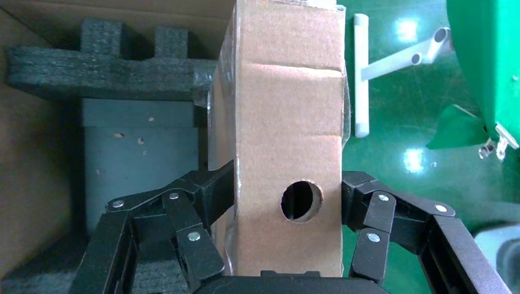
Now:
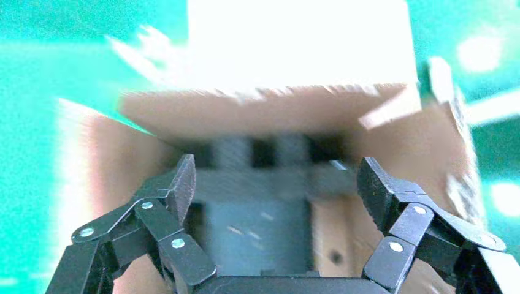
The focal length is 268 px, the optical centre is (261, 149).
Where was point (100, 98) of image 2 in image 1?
out of view
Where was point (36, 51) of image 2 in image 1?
out of view
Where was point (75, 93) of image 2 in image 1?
out of view
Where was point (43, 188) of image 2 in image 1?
out of view
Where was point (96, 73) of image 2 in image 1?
out of view
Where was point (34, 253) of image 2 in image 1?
out of view
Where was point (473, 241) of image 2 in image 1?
on the gripper
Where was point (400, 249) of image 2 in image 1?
on the gripper
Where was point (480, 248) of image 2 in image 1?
on the gripper
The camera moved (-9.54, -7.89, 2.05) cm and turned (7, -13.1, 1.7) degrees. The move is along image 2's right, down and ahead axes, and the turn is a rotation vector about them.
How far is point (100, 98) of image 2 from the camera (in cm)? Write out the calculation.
Same point in image 1: out of view, so can't triangulate
Depth by eye ≈ 42.0 cm
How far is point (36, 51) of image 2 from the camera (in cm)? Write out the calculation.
Same point in image 1: out of view, so can't triangulate
Depth by eye ≈ 41.7 cm
